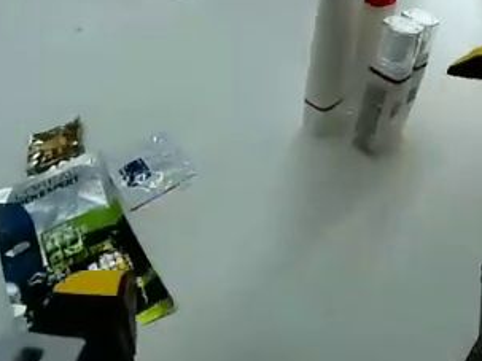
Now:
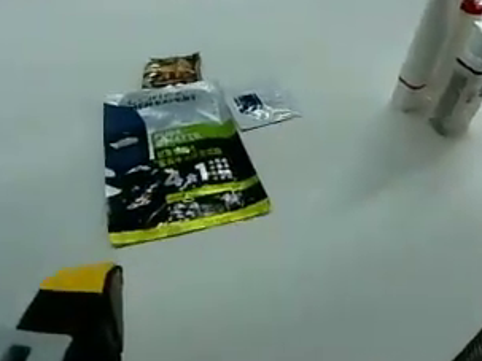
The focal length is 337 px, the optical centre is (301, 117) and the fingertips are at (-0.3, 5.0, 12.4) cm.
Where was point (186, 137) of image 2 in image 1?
[74, 233]
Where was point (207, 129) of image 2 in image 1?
[94, 218]
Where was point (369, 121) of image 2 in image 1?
[281, 159]
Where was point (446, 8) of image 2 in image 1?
[345, 8]
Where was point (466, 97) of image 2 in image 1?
[390, 111]
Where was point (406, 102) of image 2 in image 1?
[319, 126]
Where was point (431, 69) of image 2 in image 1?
[341, 82]
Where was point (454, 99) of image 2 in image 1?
[375, 115]
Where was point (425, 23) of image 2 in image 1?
[322, 28]
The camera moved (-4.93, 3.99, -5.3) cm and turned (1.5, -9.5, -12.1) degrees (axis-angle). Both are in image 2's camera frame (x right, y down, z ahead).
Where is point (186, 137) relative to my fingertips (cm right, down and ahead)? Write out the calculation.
In image 1: (74, 233)
Lens distortion: too large to triangulate
Depth ≈ 27.1 cm
Right of the camera ≈ -9.7 cm
Down from the camera ≈ 1.7 cm
Offset = (right, down, depth) - fingertips = (-9.7, 1.7, 27.1) - (-0.3, 5.0, 12.4) = (-9.4, -3.3, 14.7) cm
Between the fingers? no
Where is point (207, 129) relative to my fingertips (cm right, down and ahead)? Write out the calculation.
In image 1: (94, 218)
Lens distortion: too large to triangulate
Depth ≈ 28.4 cm
Right of the camera ≈ -8.2 cm
Down from the camera ≈ 1.1 cm
Offset = (right, down, depth) - fingertips = (-8.2, 1.1, 28.4) - (-0.3, 5.0, 12.4) = (-7.9, -3.9, 16.0) cm
Between the fingers? no
